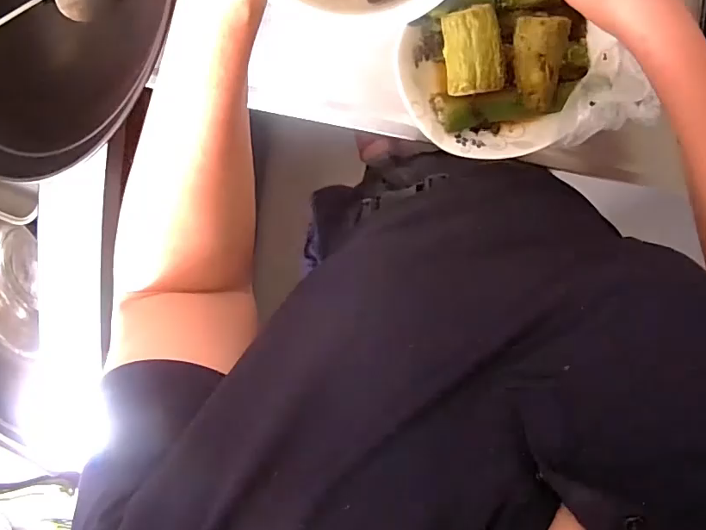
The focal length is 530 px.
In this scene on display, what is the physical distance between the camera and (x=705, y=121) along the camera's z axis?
0.929 feet

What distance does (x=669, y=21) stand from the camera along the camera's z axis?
10.76 inches

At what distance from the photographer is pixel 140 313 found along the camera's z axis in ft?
0.985

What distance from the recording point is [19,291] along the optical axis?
86.7cm
